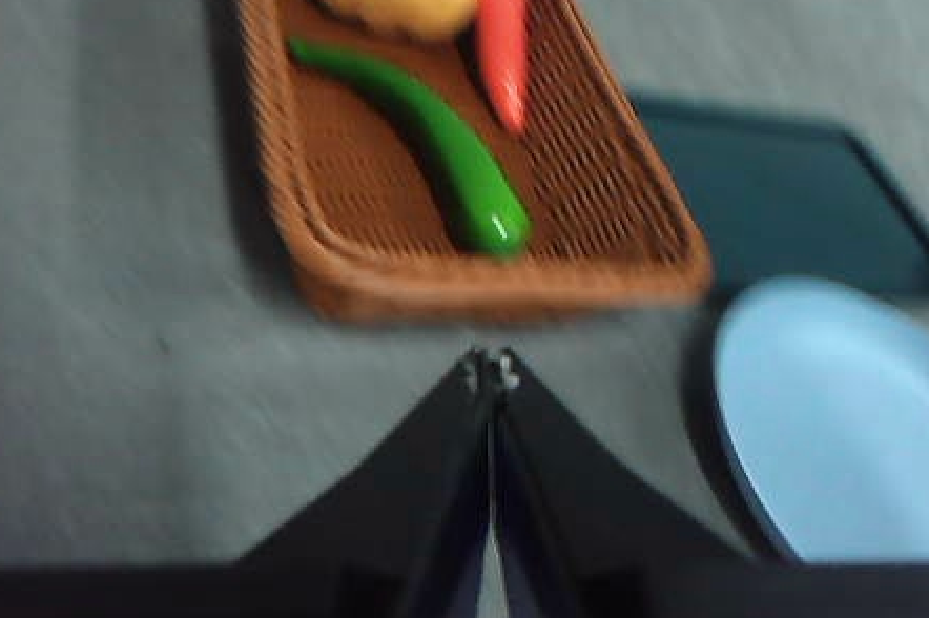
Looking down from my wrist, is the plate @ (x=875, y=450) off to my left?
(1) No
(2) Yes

(1) No

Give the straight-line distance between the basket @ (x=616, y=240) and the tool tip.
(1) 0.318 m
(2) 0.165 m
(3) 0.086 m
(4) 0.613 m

(1) 0.318 m

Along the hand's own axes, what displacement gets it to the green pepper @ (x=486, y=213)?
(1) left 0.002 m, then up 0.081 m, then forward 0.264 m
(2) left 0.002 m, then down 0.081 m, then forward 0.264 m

(2) left 0.002 m, then down 0.081 m, then forward 0.264 m

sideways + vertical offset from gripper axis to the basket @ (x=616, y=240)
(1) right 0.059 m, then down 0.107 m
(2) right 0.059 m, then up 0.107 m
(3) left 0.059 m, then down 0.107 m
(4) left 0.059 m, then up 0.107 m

(1) right 0.059 m, then down 0.107 m

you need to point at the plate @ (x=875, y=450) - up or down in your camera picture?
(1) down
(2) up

(1) down

